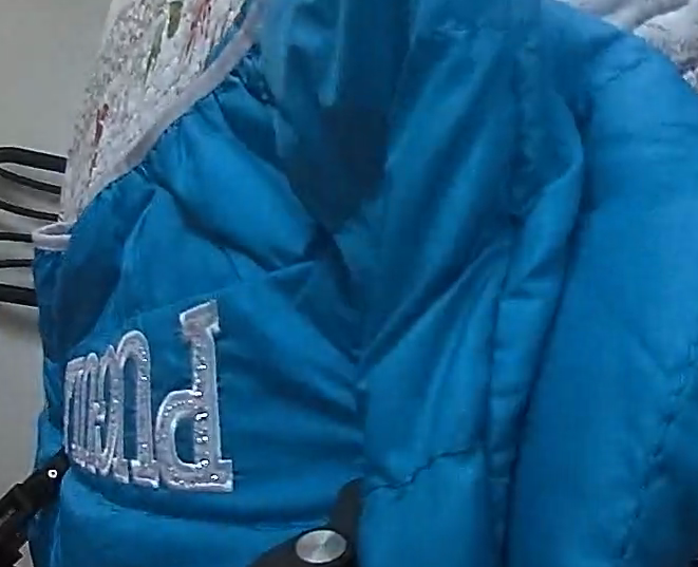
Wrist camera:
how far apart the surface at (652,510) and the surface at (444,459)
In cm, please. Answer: 3.1
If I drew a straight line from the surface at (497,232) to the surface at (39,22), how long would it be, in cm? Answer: 167.4
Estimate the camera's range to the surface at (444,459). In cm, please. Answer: 8.7
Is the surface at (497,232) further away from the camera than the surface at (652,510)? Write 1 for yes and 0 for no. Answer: 1
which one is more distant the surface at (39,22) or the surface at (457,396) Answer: surface at (39,22)
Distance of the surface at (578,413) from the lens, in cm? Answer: 7.5
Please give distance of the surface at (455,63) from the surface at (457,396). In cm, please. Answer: 4.9
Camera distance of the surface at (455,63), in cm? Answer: 9.3
